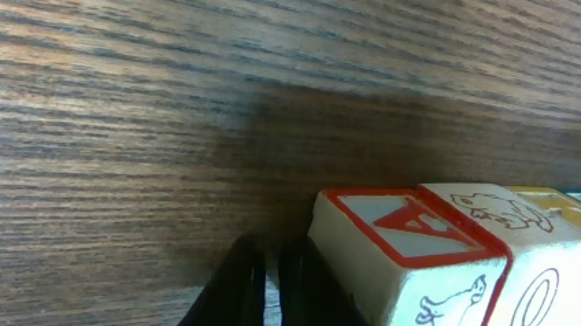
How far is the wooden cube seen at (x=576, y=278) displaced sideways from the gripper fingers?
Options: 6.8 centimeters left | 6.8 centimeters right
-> 6.8 centimeters right
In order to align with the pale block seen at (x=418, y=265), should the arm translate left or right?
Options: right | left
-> right
